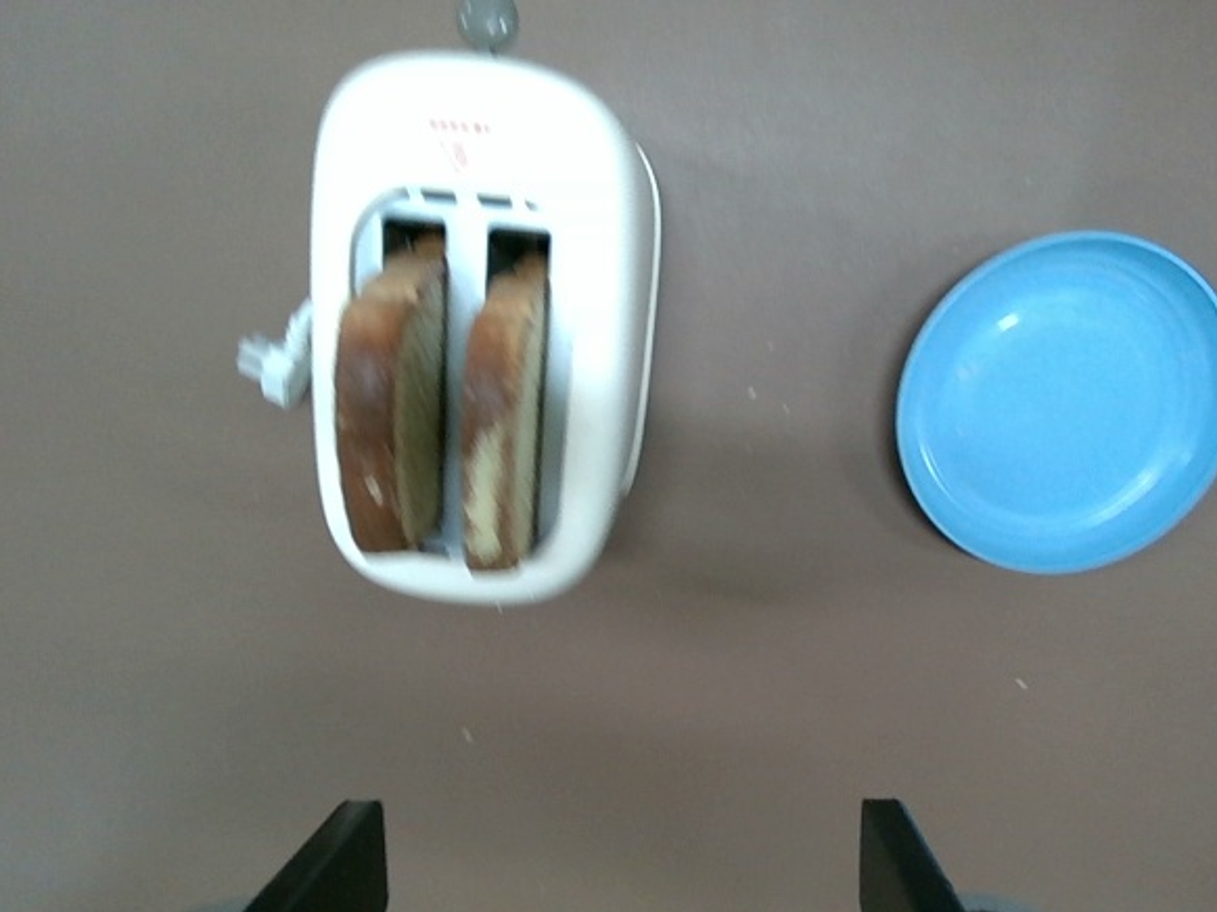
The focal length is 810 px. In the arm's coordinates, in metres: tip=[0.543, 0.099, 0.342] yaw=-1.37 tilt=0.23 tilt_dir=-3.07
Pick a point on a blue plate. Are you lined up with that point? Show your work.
Blue plate: pixel (1071, 392)
Where the gripper would land: (674, 438)
Gap right in the image ≈ 0.237 m
Gap up in the image ≈ 0.025 m
Image right, in the arm's axes = (cos(yaw), sin(yaw)) = (cos(-1.37), sin(-1.37)) = (0.199, -0.980)
Image up, in the arm's axes = (-sin(yaw), cos(yaw)) = (0.980, 0.199)
Move = gap right × image right + gap up × image up = 0.237 × (0.199, -0.980) + 0.025 × (0.980, 0.199) = (0.072, -0.227) m
Target = tip + move = (0.543, 0.099) + (0.072, -0.227) = (0.615, -0.128) m
Distance to move = √(0.072² + (-0.227)²) = 0.238 m
Lined up (within 0.02 m)? 0.238 ≥ 0.02, so no
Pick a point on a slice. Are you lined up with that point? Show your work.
Slice: pixel (392, 329)
Where the gripper would land: (674, 438)
Gap right in the image ≈ -0.083 m
Gap up in the image ≈ 0.086 m
Image right, in the arm's axes = (cos(yaw), sin(yaw)) = (cos(-1.37), sin(-1.37)) = (0.199, -0.980)
Image up, in the arm's axes = (-sin(yaw), cos(yaw)) = (0.980, 0.199)
Move = gap right × image right + gap up × image up = -0.083 × (0.199, -0.980) + 0.086 × (0.980, 0.199) = (0.068, 0.098) m
Target = tip + move = (0.543, 0.099) + (0.068, 0.098) = (0.611, 0.197) m
Distance to move = √(0.068² + 0.098²) = 0.119 m
Lined up (within 0.02 m)? 0.119 ≥ 0.02, so no
